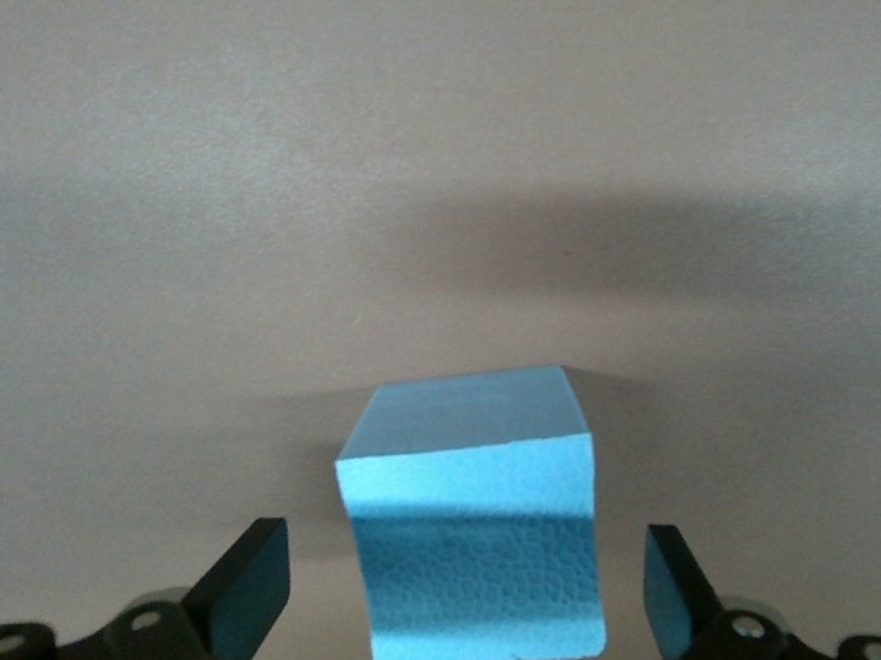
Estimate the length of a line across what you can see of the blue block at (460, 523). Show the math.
Physical span ≈ 5.4 cm
Endpoints: (355, 535), (593, 508)
Span in the image = √((593 − 355)² + (535 − 508)²) = 240 px
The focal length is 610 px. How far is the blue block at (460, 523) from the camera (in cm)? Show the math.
Distance from the camera = focal length × physical span ÷ span in the image = 610 × 5.4 ÷ 240 = 13.7 cm
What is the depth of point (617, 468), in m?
0.202
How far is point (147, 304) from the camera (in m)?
0.187
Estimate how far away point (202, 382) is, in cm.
19.2
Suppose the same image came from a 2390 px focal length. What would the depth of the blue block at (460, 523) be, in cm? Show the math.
Distance from the camera = focal length × physical span ÷ span in the image = 2390 × 5.4 ÷ 240 = 53.8 cm
